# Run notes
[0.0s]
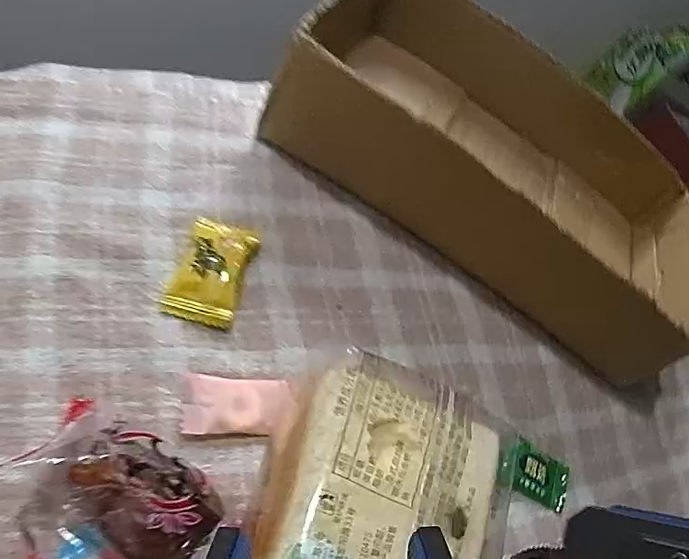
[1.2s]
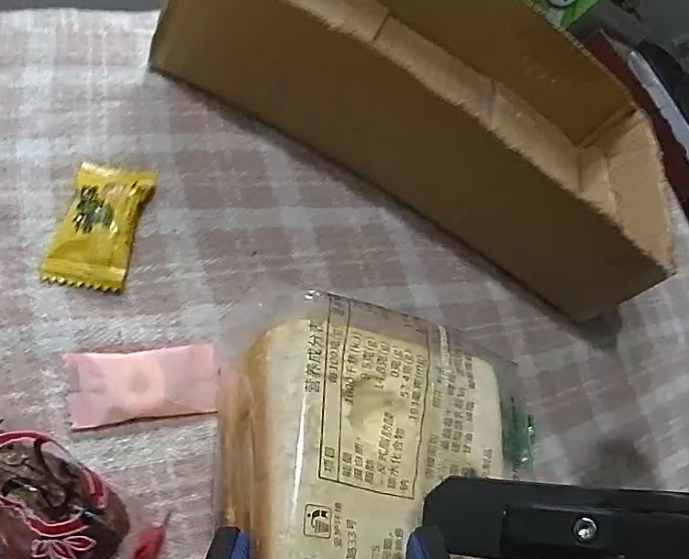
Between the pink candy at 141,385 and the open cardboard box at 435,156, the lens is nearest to the pink candy.
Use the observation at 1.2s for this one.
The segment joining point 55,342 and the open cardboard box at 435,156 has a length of 156 millimeters.
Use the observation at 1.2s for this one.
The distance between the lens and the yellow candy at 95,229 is 170 millimeters.
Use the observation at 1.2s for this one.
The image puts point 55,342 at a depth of 154 millimeters.
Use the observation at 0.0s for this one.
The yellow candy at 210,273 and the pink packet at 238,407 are 54 millimeters apart.
